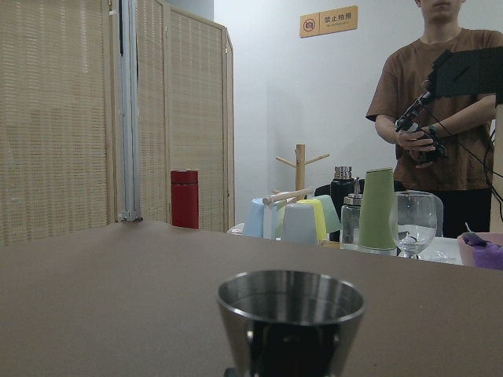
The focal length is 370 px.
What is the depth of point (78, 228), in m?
1.265
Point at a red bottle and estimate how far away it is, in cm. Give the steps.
Location: (184, 184)
Endpoints: (171, 199), (198, 199)
Size in the image = 198 - 171 = 27 px
Real size ≈ 6.0 cm
Depth = focal length × real size / size in the image = 370 × 6.0 / 27 = 82.2 cm
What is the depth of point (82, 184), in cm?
126.4
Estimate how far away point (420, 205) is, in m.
0.600
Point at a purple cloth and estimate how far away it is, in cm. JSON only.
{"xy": [488, 253], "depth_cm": 60.5}
